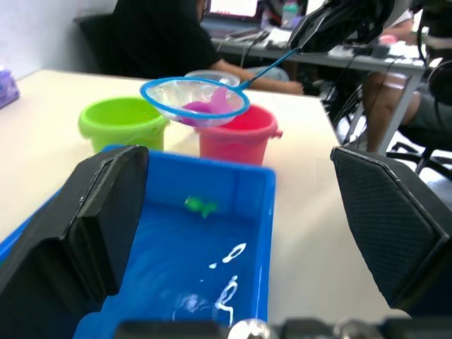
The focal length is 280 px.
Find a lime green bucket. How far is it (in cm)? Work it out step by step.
Pixel: (138, 127)
Edge pixels: (78, 125), (167, 123)
Span in pixels = √((167 - 78)² + (125 - 123)²) = 89 px
Actual span ≈ 10.7 cm
Depth = focal length × actual span / span in pixels = 280 × 10.7 / 89 = 33.7 cm
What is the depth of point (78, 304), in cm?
6.3
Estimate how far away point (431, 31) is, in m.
0.35
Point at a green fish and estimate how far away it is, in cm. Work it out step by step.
Pixel: (193, 204)
Edge pixels: (185, 203), (213, 212)
Span in pixels = √((213 - 185)² + (212 - 203)²) = 29 px
Actual span ≈ 3.5 cm
Depth = focal length × actual span / span in pixels = 280 × 3.5 / 29 = 33.8 cm
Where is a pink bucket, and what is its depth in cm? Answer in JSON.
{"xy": [237, 141], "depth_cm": 33.1}
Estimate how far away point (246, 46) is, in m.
1.14
